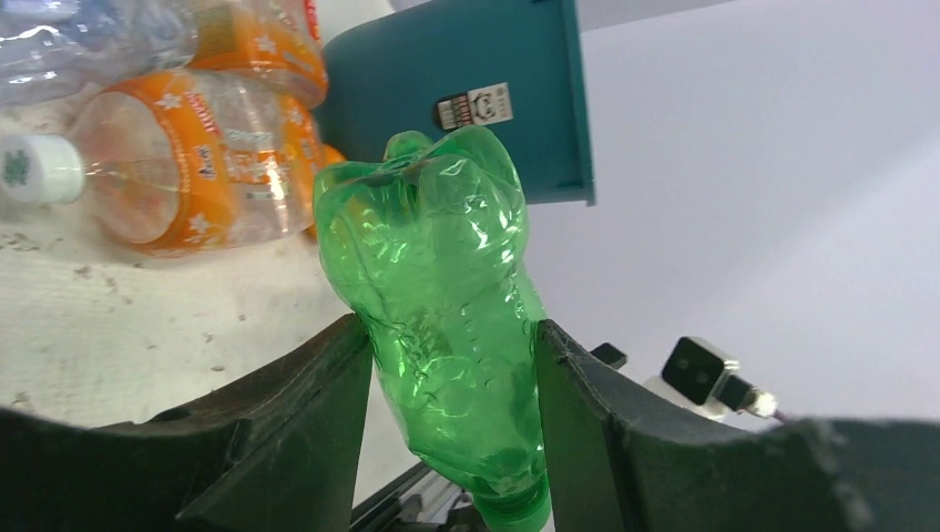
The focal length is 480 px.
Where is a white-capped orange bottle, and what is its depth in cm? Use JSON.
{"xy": [187, 157], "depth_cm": 24.5}
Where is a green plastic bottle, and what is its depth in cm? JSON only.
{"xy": [422, 216], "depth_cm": 11.9}
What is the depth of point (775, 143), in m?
0.778
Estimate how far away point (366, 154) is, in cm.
45.7
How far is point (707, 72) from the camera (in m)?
0.816
